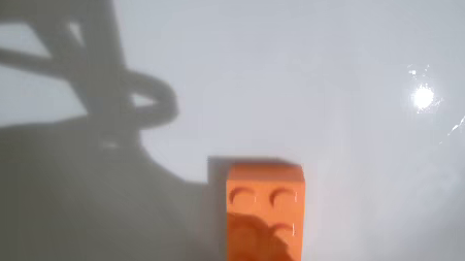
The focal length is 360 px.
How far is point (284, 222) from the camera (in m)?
0.084
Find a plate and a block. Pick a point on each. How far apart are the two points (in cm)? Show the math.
Plate: at (388, 23), depth ≈ 8.2 cm
Block: at (265, 237), depth ≈ 8.5 cm
Gap in the image plane ≈ 5.7 cm
Depth gap = 8.5 - 8.2 = 0.3 cm
Straight-line distance = sqrt(gap in the image plane^2 + depth gap^2) = sqrt(5.7^2 + 0.3^2) = 5.7 cm
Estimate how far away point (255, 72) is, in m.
0.085
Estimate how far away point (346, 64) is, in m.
0.085
